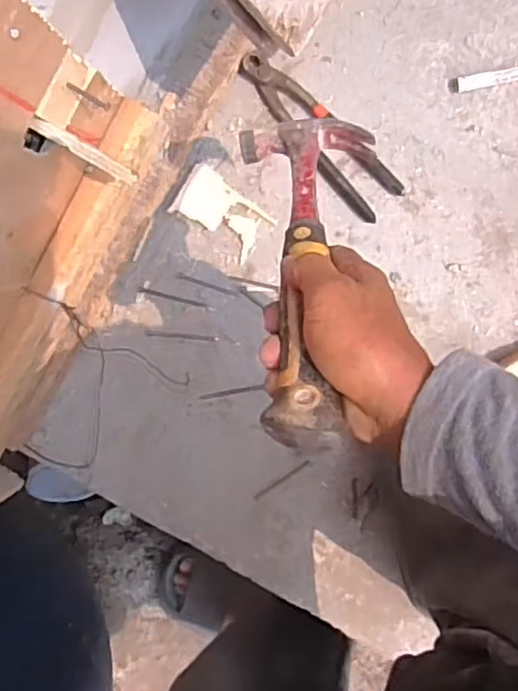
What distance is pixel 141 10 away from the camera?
22.34 inches

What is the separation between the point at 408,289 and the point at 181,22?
1.231ft

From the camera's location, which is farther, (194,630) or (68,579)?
(194,630)

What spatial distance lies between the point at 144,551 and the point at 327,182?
729 mm

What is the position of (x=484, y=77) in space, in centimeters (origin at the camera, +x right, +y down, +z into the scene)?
(24.7, -29.3, 68.8)

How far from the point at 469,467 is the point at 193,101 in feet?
1.691

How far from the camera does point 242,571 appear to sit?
0.746 m

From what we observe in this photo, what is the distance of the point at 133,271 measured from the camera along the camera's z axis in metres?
0.724

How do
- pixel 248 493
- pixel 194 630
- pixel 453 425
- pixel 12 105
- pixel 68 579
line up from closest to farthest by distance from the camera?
pixel 453 425 < pixel 12 105 < pixel 248 493 < pixel 68 579 < pixel 194 630

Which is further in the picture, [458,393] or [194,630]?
[194,630]

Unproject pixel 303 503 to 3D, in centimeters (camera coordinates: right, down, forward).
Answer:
(5.0, 17.6, 74.4)

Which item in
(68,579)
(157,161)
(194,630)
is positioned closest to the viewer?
(157,161)

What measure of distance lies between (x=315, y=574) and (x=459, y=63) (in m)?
0.591

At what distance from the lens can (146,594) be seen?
1125mm

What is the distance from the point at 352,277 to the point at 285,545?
0.481 meters

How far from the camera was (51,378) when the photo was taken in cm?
70.5

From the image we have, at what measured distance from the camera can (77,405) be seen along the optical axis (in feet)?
2.434

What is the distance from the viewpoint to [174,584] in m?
1.099

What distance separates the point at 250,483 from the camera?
73.8 centimetres

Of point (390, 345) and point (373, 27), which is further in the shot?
point (373, 27)

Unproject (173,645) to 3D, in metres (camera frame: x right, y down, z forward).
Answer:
(-0.144, 0.499, 1.127)

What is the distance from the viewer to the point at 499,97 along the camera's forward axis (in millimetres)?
695

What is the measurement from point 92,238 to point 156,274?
0.380ft
